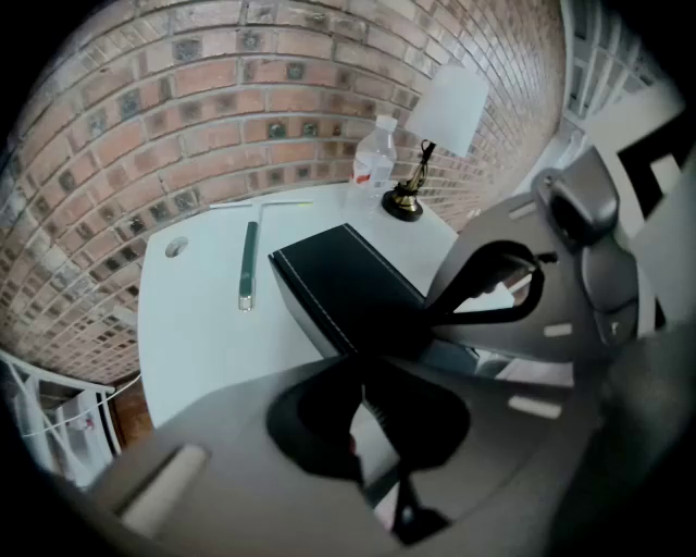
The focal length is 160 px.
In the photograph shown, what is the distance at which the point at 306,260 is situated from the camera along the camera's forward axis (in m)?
0.146

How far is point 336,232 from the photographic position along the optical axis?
0.172 metres

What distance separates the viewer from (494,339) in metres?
0.076

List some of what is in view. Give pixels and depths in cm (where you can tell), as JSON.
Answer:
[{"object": "green pen", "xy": [249, 265], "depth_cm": 24.1}, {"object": "black box", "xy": [349, 288], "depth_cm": 14.0}, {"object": "clear bottle", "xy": [374, 163]}, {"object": "brick wall", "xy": [216, 98]}, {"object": "white counter", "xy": [196, 325]}, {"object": "lamp", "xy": [430, 126]}]

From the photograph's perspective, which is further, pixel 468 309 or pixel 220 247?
pixel 468 309

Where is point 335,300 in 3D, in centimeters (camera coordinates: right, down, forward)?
(-1.3, 1.9, 13.2)

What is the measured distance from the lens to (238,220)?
1.022 ft

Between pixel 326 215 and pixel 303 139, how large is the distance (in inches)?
7.90

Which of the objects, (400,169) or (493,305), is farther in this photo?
(400,169)

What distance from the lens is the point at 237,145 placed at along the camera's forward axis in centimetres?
24.6

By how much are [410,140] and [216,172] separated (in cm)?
59.2

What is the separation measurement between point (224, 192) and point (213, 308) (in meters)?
0.284

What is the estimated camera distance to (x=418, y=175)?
0.378 metres

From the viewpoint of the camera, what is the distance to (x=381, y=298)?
0.462ft

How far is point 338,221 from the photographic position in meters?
0.370

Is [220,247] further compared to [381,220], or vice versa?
[381,220]

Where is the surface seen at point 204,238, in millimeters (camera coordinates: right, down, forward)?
(-303, -79, 268)

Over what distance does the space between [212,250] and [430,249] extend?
1.589ft
